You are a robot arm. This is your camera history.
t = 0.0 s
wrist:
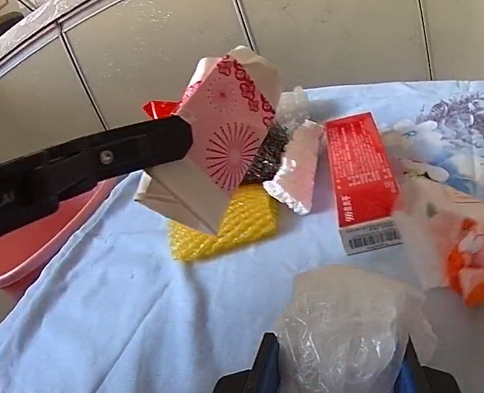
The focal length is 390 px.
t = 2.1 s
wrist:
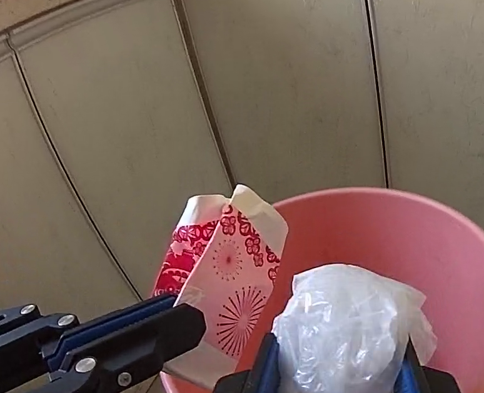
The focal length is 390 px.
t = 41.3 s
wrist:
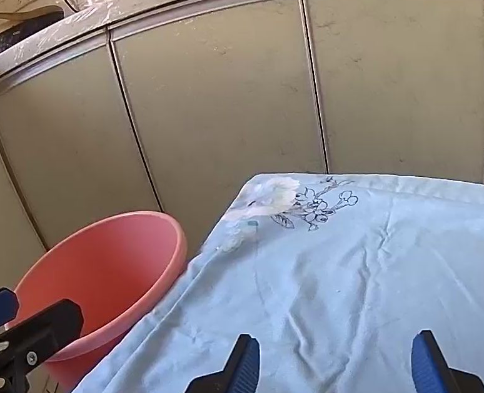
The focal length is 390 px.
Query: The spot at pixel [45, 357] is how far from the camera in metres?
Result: 0.131m
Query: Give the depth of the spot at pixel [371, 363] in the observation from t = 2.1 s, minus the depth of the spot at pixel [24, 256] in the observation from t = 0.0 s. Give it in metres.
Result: -0.404m
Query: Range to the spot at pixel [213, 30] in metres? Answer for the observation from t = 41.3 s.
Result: 0.713m
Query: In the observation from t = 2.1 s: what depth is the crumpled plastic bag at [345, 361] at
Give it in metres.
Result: 0.093m
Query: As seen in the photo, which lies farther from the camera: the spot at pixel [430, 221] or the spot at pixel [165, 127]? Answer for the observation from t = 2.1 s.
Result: the spot at pixel [165, 127]
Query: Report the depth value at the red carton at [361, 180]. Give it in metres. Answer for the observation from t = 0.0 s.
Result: 0.236m
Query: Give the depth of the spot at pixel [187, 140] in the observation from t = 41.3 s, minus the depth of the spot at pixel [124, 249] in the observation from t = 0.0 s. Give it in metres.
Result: 0.501m
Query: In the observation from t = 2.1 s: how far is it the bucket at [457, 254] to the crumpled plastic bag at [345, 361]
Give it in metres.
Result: 0.184m
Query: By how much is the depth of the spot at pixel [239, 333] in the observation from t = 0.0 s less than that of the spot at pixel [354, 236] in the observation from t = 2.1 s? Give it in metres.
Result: 0.104m
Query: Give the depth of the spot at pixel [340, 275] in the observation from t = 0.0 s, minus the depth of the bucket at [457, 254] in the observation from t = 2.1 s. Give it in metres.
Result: -0.118m
